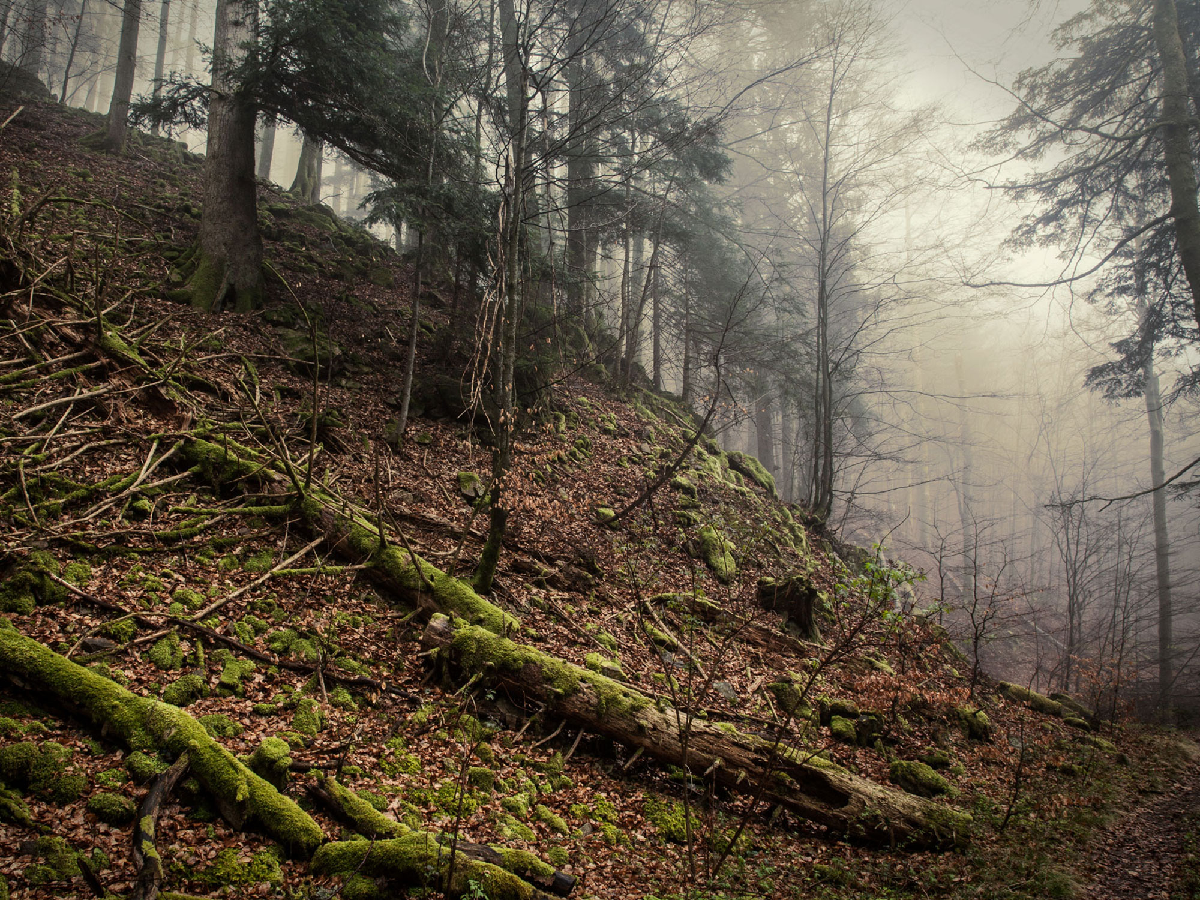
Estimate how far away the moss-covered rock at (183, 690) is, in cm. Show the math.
Edge pixels: (164, 701), (205, 680)
Actual span ≈ 31.0 cm
Apparent span = √((205 − 164)² + (701 − 680)²) = 46 px
Focal length ≈ 550 px
Distance from the camera = focal length × actual span ÷ apparent span = 550 × 31.0 ÷ 46 = 370.7 cm
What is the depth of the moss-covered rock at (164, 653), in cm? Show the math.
Edge pixels: (170, 631), (170, 669)
Actual span ≈ 26.7 cm
Apparent span = 669 − 631 = 38 px
Distance from the camera = focal length × actual span ÷ apparent span = 550 × 26.7 ÷ 38 = 386.4 cm
